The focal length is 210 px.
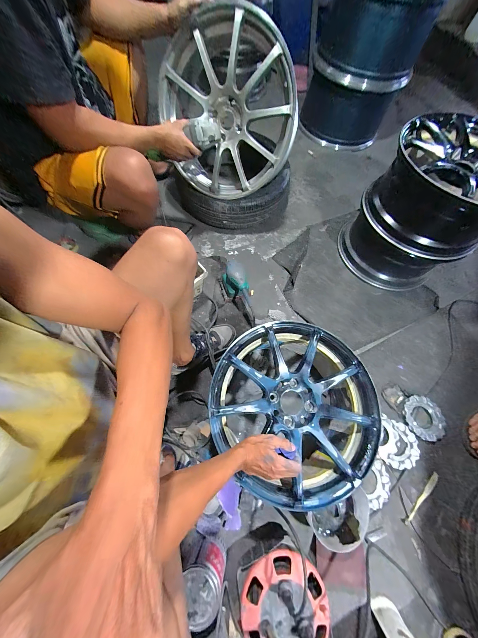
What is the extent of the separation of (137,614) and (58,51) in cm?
81.1

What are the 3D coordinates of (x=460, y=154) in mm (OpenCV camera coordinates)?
(697, -518, 672)

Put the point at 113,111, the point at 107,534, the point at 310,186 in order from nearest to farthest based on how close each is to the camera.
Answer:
the point at 107,534 < the point at 113,111 < the point at 310,186

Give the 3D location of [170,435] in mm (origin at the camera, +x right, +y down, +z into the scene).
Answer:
(-216, 368, 674)

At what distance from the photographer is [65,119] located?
0.478 meters

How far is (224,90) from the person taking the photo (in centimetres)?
72.6

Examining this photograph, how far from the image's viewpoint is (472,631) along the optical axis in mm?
523

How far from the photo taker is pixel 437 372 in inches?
30.90

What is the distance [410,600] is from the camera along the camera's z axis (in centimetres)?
55.4

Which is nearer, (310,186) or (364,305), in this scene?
(364,305)

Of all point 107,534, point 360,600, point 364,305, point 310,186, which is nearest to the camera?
point 107,534

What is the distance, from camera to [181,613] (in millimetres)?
325

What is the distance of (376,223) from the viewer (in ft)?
2.729

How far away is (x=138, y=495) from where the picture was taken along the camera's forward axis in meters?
0.186

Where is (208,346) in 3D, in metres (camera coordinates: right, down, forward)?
(-0.103, 0.092, 0.719)

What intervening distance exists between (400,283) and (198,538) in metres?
1.139

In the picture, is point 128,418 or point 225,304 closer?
point 128,418

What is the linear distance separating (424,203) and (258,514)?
3.554ft

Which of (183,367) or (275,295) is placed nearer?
(183,367)

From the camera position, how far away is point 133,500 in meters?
0.182

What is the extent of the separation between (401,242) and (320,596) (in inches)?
41.84

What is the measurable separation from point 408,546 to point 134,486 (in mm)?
847

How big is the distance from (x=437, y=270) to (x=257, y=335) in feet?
2.934
